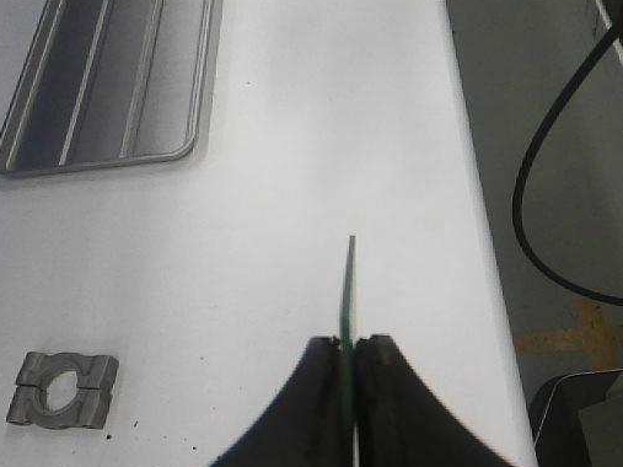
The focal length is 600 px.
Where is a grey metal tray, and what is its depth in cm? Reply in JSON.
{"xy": [107, 96], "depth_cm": 45.2}
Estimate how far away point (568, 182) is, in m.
1.181
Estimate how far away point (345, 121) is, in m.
0.409
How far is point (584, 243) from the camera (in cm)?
111.0
